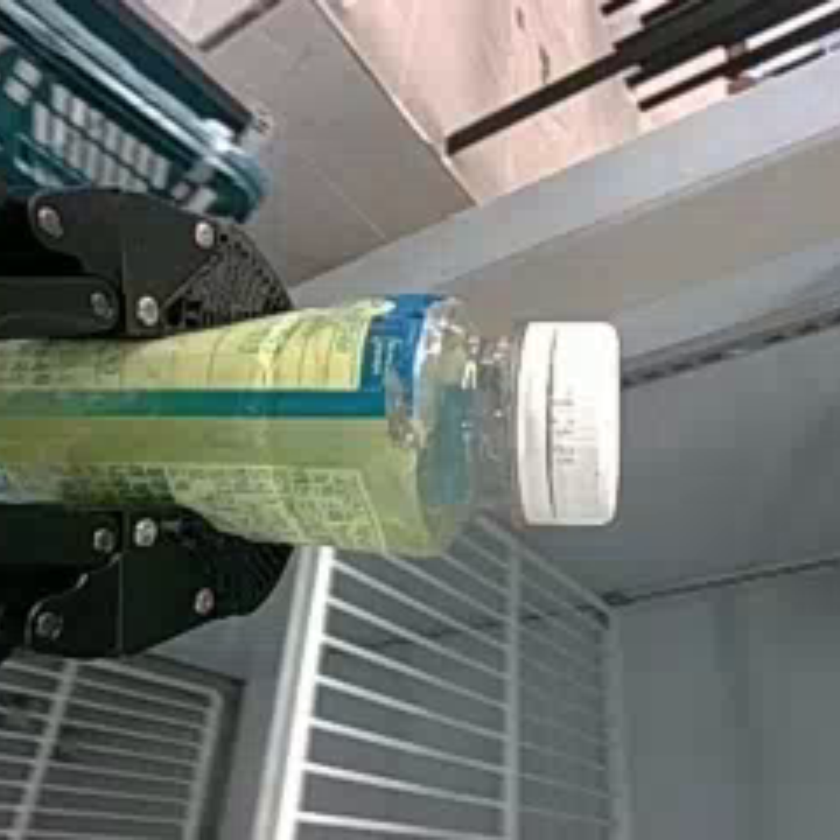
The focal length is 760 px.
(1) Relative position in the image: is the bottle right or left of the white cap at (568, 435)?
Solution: left
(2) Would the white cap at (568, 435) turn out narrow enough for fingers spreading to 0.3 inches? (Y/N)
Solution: N
